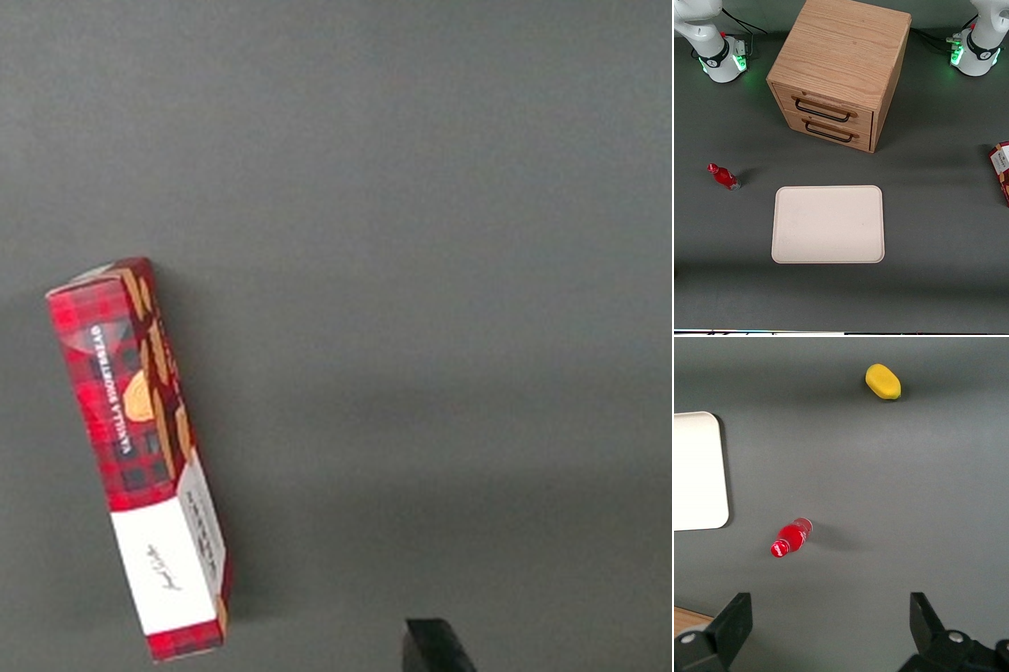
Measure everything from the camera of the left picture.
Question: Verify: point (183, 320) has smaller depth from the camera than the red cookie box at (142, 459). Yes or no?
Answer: no

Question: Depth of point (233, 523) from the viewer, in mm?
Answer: around 571 millimeters

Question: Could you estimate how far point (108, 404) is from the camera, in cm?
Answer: around 45.2 centimeters

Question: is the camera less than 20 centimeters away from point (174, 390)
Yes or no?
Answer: no

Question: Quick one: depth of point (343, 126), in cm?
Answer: around 53.7 centimeters

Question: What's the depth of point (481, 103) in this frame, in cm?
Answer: around 54.3 centimeters

